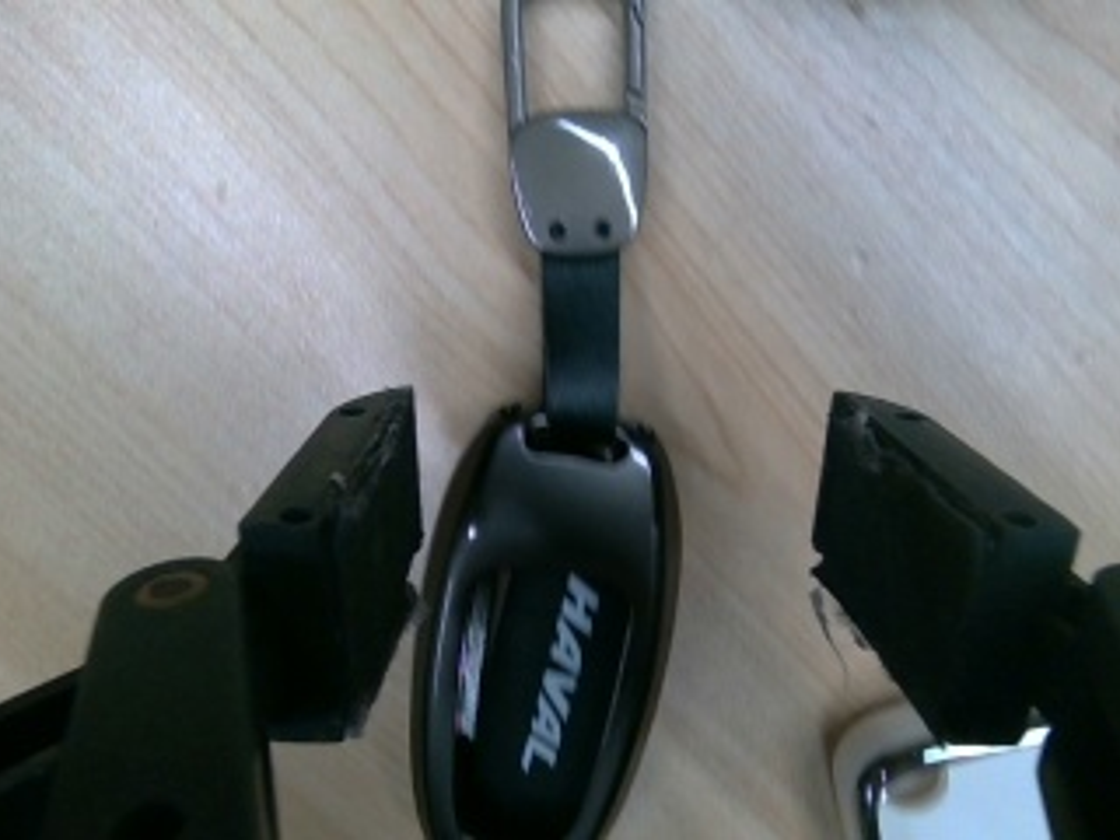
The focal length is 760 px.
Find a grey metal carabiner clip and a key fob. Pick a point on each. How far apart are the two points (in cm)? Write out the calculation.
Grey metal carabiner clip: pixel (579, 148), depth ≈ 11.1 cm
Key fob: pixel (551, 568), depth ≈ 11.7 cm
Difference across the image ≈ 6.3 cm
Depth difference = 11.7 − 11.1 = 0.6 cm
Total distance = √(difference across the image² + depth difference²) = √(6.3² + 0.6²) = 6.3 cm
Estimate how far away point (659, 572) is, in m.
0.117
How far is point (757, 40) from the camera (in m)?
0.116
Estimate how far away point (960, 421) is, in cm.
13.0
